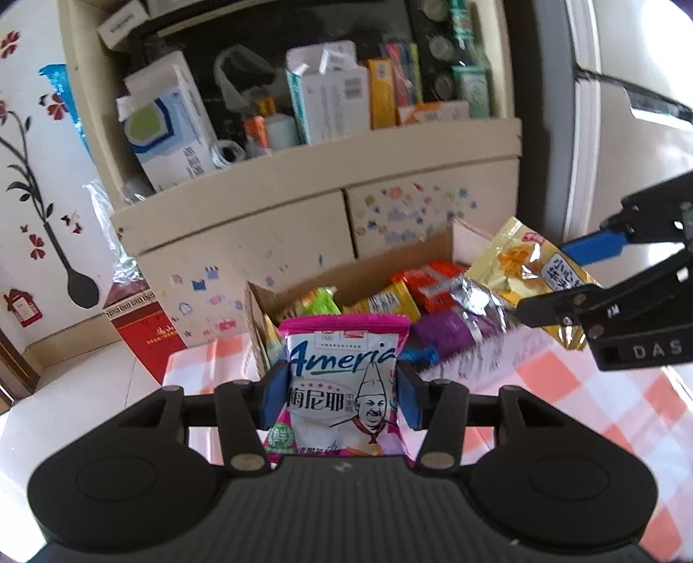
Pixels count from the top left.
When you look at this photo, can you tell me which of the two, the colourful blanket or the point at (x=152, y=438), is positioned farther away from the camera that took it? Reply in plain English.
I don't see a colourful blanket.
